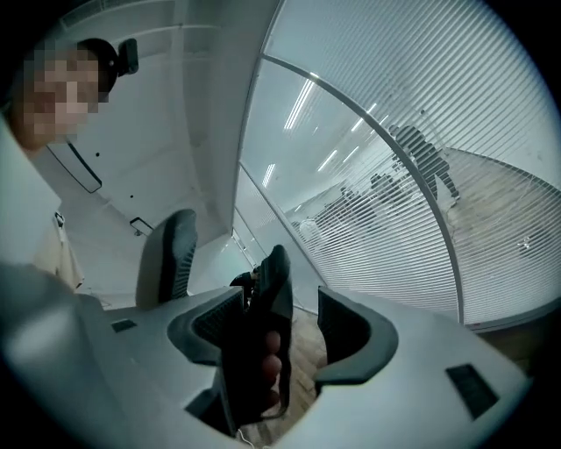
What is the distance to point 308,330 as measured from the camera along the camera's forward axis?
5.356 feet

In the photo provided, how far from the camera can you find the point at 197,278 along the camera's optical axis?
11.010 ft

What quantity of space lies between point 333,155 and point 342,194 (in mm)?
226

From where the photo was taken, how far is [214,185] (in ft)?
5.90

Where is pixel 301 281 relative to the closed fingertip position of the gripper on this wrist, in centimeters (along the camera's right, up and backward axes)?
(30.3, -72.1, -159.7)

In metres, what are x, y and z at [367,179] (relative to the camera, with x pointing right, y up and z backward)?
(0.439, 0.224, -0.577)

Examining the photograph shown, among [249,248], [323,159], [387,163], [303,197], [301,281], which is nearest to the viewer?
[387,163]

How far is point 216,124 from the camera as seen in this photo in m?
1.05

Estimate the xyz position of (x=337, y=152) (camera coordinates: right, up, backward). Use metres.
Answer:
(0.308, 0.383, -0.625)

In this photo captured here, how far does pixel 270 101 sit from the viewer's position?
0.74 metres

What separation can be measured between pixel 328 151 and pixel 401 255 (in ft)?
2.35

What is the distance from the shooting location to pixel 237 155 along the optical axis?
135.1cm

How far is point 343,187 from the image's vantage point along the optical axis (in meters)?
0.70

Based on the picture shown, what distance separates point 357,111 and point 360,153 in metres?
0.20

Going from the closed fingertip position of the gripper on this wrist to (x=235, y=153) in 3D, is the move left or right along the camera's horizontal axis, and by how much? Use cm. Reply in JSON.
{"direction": "left", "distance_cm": 48.3}

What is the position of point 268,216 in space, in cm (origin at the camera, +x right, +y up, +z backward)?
(-13.3, 9.0, -153.0)

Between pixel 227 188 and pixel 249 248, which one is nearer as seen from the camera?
pixel 227 188

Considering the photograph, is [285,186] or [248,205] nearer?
[285,186]

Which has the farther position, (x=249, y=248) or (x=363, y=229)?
(x=249, y=248)

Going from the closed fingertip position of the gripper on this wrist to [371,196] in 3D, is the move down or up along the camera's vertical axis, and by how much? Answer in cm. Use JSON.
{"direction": "up", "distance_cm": 19.3}

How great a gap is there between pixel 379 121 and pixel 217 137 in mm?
1391

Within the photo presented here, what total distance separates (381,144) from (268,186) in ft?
3.21

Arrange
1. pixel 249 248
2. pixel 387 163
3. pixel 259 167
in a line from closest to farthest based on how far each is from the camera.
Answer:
pixel 387 163
pixel 259 167
pixel 249 248

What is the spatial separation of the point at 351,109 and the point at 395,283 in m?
1.03

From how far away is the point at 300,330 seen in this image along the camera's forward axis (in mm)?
1726

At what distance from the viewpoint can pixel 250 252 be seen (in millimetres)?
3171

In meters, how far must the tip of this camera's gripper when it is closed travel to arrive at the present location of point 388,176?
0.69
